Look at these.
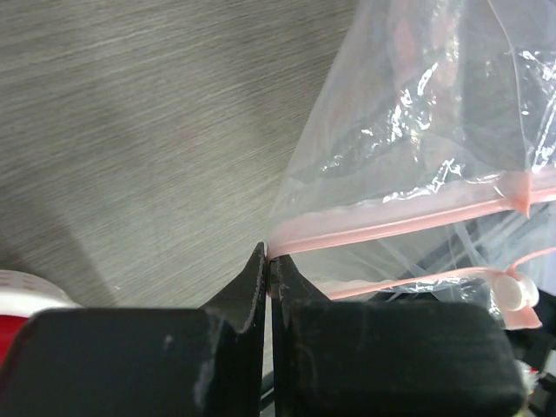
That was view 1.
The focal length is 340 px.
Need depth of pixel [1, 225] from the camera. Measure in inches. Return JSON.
{"result_in": 8.2}

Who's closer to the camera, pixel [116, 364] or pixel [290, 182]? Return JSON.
{"result": "pixel [116, 364]"}

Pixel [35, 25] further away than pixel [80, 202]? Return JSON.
{"result": false}

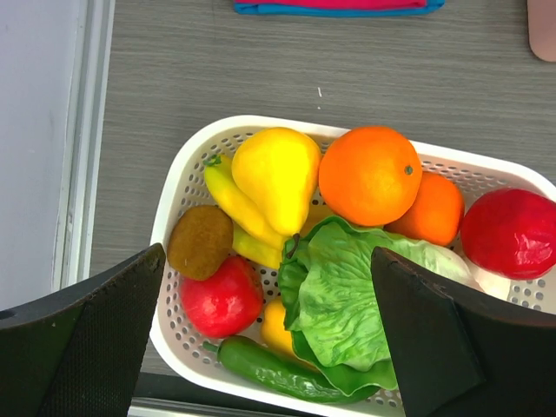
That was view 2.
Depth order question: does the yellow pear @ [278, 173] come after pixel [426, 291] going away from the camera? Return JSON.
{"result": true}

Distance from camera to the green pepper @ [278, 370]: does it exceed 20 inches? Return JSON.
{"result": false}

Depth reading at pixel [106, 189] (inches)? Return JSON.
{"result_in": 15.2}

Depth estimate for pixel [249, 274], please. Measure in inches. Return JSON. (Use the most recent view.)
{"result_in": 12.8}

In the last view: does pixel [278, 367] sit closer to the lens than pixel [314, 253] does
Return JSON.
{"result": false}

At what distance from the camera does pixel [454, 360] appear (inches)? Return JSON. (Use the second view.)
{"result_in": 3.3}

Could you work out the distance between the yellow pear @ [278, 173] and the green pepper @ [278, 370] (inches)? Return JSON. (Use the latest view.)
{"result_in": 6.5}

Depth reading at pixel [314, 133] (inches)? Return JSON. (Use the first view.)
{"result_in": 12.2}

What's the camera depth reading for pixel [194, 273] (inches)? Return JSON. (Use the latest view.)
{"result_in": 11.0}

